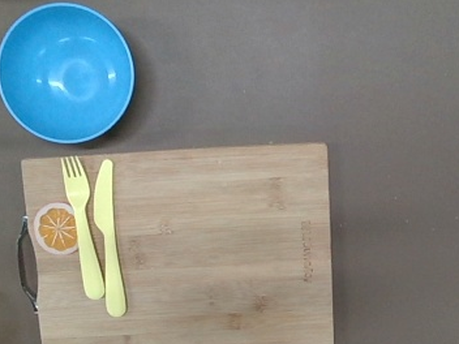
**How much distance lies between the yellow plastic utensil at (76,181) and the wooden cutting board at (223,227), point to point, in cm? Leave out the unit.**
16.5

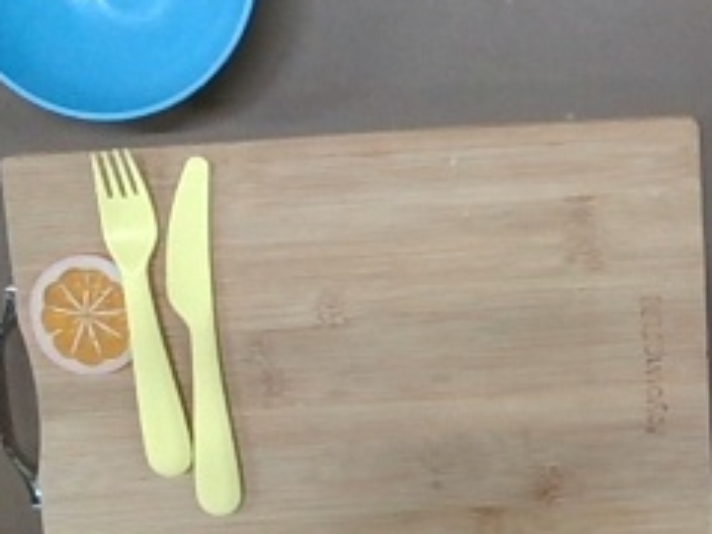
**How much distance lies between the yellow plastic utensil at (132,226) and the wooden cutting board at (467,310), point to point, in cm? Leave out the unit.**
16.2

